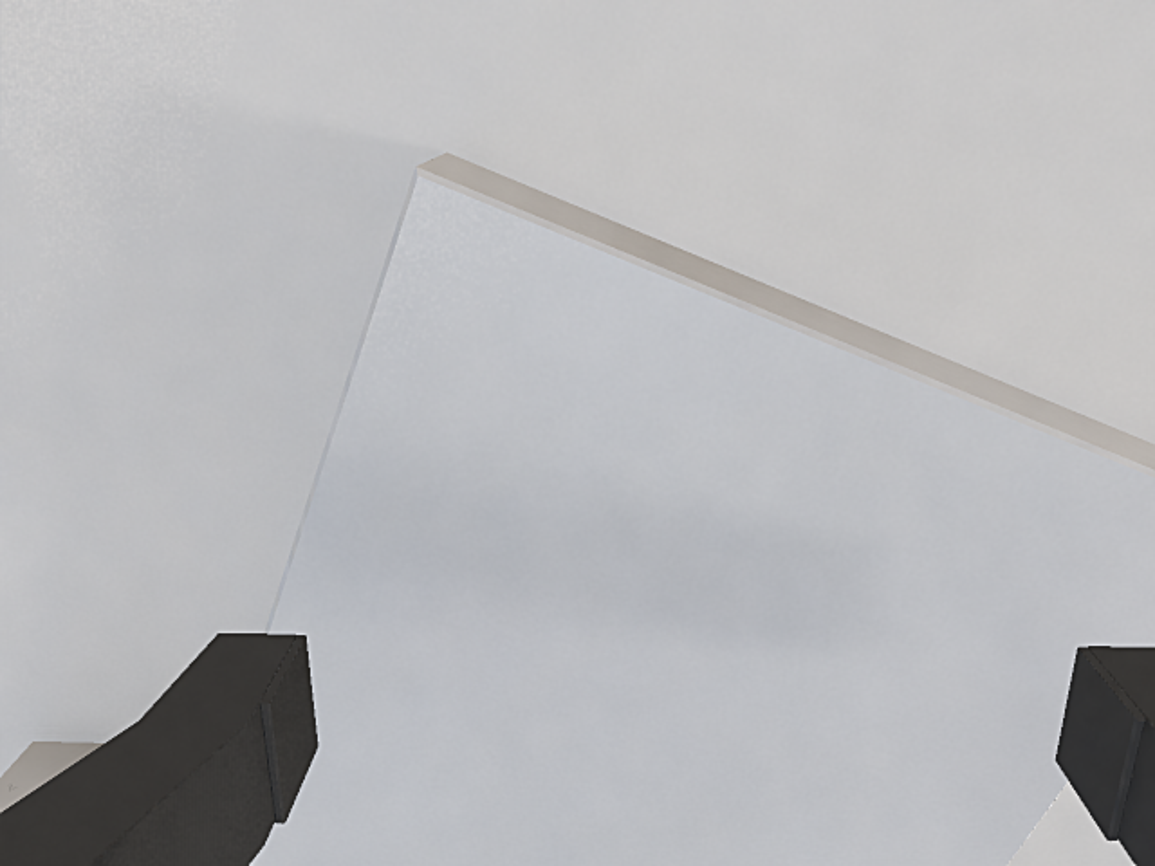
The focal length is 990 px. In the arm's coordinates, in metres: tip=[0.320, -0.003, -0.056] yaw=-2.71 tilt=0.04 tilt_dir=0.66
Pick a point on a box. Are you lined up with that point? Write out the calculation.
Box: pixel (683, 567)
Where the gripper would land: (680, 619)
Error right in the image ≈ -0.001 m
Error up in the image ≈ 0.008 m
Image right, in the arm's axes = (cos(yaw), sin(yaw)) = (cos(-2.71), sin(-2.71)) = (-0.908, -0.418)
Image up, in the arm's axes = (-sin(yaw), cos(yaw)) = (0.418, -0.908)
Move = error right × image right + error up × image up = -0.001 × (-0.908, -0.418) + 0.008 × (0.418, -0.908) = (0.004, -0.007) m
Target = tip + move = (0.320, -0.003) + (0.004, -0.007) = (0.324, -0.010) m
Length of the move = √(0.004² + (-0.007)²) = 0.008 m
Lined up (within 0.02 m)? 0.008 < 0.02, so yes
